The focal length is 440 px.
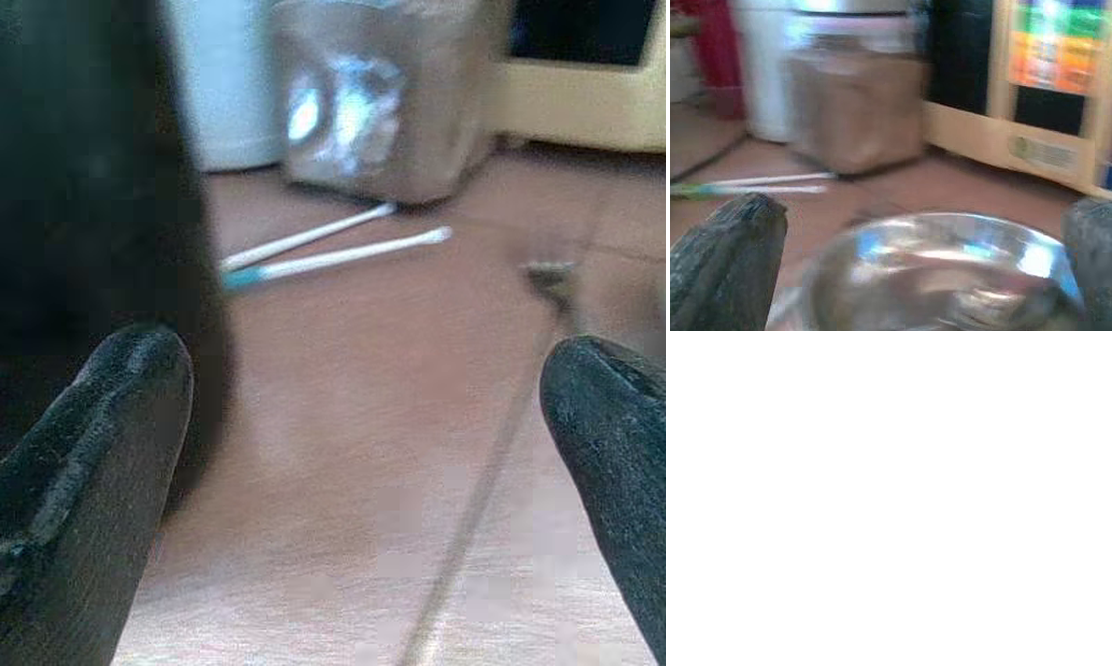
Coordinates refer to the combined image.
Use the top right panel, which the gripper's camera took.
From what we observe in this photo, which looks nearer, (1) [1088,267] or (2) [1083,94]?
(1) [1088,267]

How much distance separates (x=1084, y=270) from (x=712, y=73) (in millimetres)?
588

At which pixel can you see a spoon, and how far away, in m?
(1001,314), 0.222 m

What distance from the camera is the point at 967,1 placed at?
1.257 feet

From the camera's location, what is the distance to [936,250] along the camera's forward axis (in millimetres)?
270

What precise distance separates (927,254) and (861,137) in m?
0.165

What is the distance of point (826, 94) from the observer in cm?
39.1

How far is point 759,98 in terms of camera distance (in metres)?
0.510

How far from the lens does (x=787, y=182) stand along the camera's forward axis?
41.8 centimetres

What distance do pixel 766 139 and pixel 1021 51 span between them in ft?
1.027

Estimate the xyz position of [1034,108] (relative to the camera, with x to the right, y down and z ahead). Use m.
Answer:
(0.118, -0.047, 0.356)

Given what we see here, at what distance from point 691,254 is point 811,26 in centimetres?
35.7

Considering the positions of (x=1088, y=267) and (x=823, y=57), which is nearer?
(x=1088, y=267)

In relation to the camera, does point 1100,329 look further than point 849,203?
No

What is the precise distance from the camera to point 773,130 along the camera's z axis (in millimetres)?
511

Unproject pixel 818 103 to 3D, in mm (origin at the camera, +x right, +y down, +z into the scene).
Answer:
(-65, -56, 401)

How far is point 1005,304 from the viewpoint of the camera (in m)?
0.227

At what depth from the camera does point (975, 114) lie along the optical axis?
40.2 centimetres
